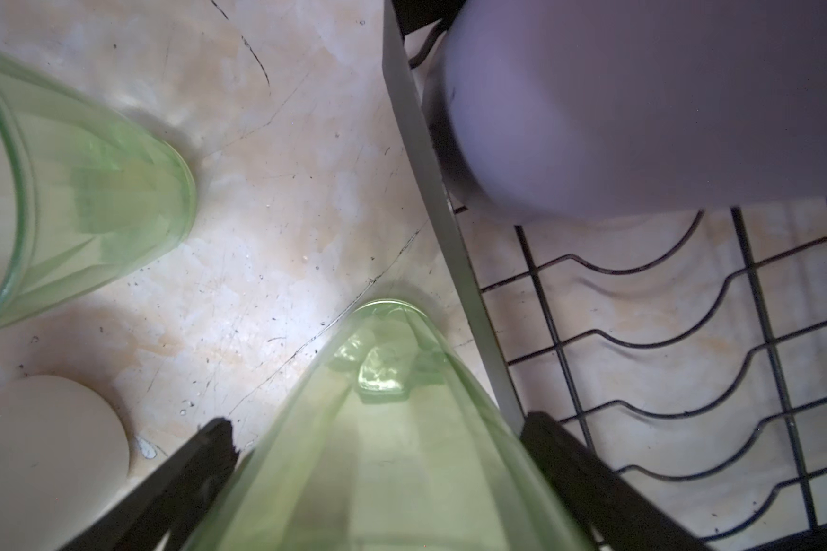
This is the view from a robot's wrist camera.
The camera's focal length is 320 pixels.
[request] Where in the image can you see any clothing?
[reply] no clothing in view
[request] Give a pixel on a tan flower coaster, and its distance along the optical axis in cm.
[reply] not found
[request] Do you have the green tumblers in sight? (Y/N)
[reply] Y
